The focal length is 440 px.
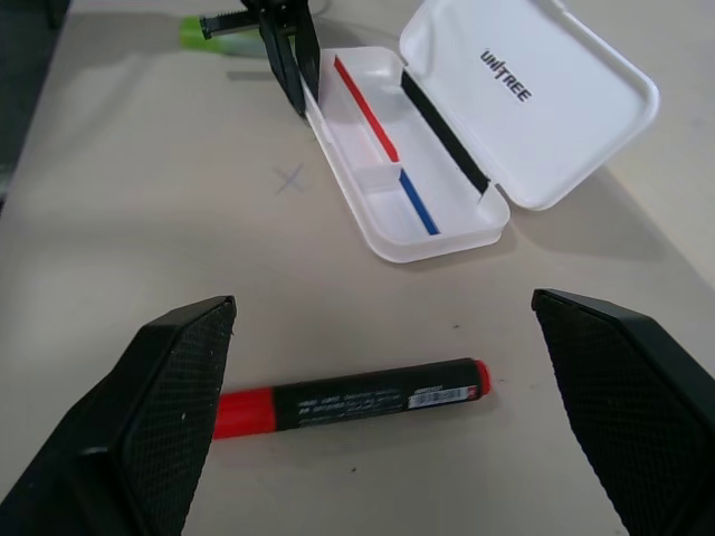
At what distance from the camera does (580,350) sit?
0.273ft

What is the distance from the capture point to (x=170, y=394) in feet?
0.220

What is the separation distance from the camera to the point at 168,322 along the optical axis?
78mm

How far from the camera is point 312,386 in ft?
0.589

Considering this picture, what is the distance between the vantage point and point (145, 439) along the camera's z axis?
0.196ft

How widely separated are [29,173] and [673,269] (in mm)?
400

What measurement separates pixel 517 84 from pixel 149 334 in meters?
0.264

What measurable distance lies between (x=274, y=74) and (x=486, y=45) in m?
0.142

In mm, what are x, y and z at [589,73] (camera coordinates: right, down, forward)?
(128, -105, 235)

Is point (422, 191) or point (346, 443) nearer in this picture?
point (346, 443)

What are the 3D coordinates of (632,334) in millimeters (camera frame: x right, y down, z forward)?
(45, 11, 71)

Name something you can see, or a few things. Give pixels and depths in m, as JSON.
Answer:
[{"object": "red marker", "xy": [352, 398], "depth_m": 0.178}, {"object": "faint pen cross", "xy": [291, 178], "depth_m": 0.270}]

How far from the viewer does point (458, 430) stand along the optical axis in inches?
7.59

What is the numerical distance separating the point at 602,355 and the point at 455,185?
218 mm

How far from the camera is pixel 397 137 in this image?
1.007 ft

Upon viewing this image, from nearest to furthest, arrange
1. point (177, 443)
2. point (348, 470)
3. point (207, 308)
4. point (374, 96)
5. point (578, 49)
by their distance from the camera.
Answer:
point (177, 443) → point (207, 308) → point (348, 470) → point (578, 49) → point (374, 96)

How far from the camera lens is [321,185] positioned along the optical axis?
0.271 m

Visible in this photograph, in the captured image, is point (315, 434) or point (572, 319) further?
point (315, 434)
